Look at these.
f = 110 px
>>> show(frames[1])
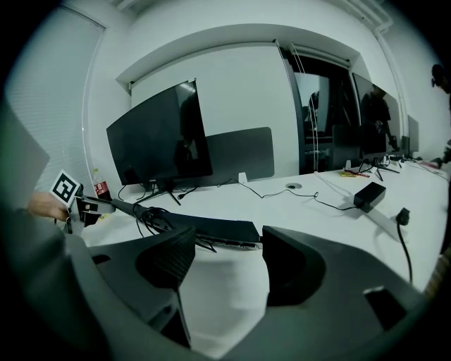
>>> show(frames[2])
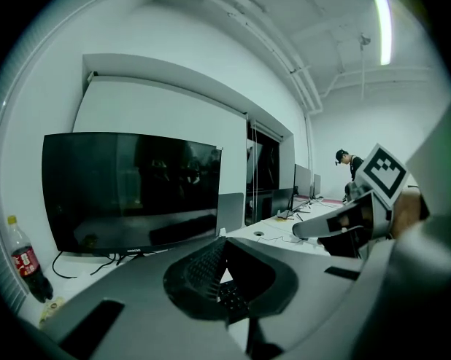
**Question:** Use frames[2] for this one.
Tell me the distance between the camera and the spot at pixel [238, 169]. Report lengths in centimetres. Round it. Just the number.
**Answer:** 96

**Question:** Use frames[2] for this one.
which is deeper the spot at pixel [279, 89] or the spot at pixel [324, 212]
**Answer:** spot at pixel [279, 89]

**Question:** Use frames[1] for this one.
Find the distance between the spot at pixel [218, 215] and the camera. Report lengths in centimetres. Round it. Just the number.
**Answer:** 32

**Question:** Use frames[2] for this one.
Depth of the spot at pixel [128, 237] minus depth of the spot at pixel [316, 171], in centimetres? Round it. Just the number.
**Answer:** -185

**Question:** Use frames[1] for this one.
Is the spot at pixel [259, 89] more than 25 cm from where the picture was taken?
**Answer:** Yep

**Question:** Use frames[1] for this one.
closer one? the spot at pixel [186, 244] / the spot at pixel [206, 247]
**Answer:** spot at pixel [186, 244]

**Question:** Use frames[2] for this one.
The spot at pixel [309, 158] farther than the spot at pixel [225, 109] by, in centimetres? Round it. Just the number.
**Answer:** 124

